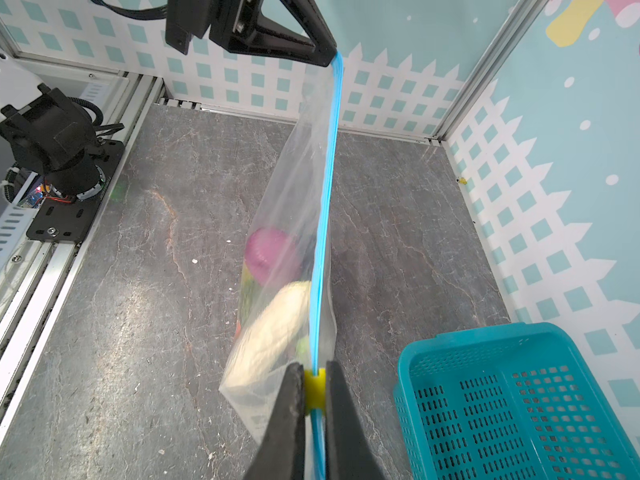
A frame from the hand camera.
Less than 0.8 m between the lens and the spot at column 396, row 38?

yes

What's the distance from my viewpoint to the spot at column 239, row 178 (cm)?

51.5 cm

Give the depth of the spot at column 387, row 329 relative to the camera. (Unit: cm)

43.8 cm

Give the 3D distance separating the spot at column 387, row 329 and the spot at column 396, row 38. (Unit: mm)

552 mm

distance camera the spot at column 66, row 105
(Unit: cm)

33.2 cm

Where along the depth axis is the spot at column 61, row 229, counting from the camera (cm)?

39.0 cm

